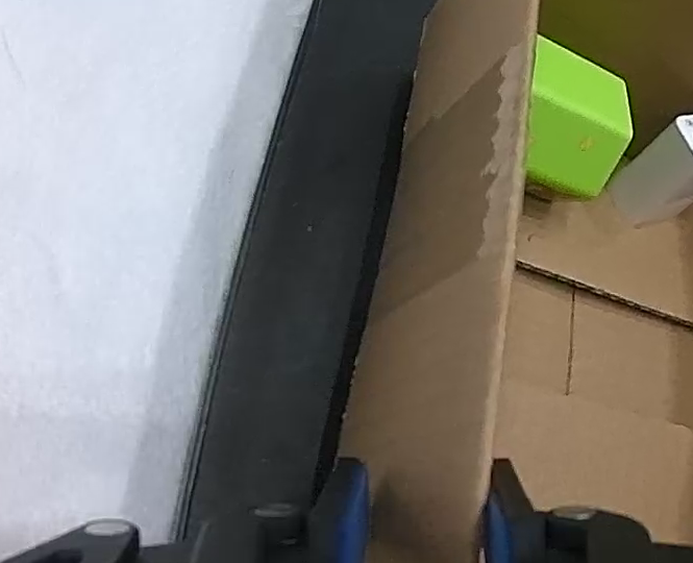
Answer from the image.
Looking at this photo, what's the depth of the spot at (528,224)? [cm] 26.8 cm
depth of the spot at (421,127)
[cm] 22.0 cm
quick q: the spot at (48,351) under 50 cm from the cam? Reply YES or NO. YES
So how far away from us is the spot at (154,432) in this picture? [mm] 214 mm
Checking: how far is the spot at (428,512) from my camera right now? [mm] 141 mm
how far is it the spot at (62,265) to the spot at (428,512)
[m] 0.138 m
